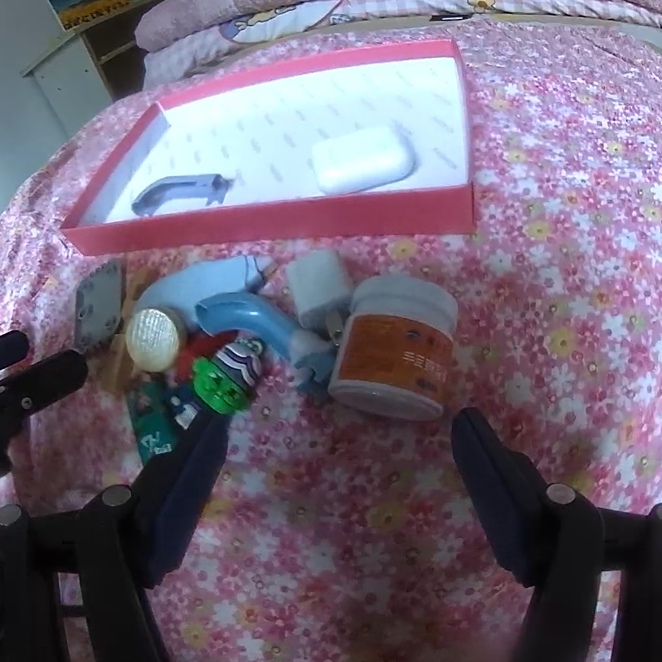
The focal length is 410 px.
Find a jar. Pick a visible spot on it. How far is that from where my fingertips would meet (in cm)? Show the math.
Where the fingertips would meet: at (344, 421), depth ≈ 12.9 cm
Jar: at (394, 358), depth ≈ 12.5 cm
Ahead = object depth - fingertip depth = 12.5 - 12.9 = -0.4 cm
Right of the fingertips ≈ 1.6 cm
Down from the fingertips ≈ -2.2 cm
Total distance = √(ahead² + right² + down²) = √((-0.4)² + 1.6² + (-2.2)²) = 2.7 cm
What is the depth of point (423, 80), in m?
0.270
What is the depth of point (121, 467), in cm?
16.7
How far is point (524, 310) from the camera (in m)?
0.159
